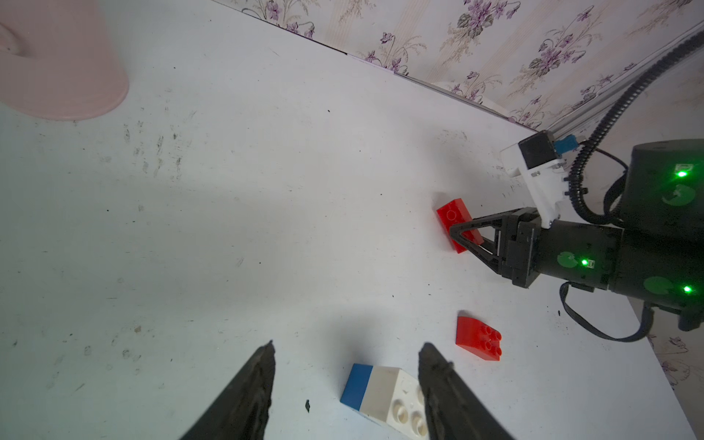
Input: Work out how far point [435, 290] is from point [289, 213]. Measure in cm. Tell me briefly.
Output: Somewhere around 20.1 centimeters.
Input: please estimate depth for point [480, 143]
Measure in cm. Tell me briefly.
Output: Close to 50.7 centimeters.
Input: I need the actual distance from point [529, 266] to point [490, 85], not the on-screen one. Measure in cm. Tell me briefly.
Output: That's roughly 50.6 centimeters.
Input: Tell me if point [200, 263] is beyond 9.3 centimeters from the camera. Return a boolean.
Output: True
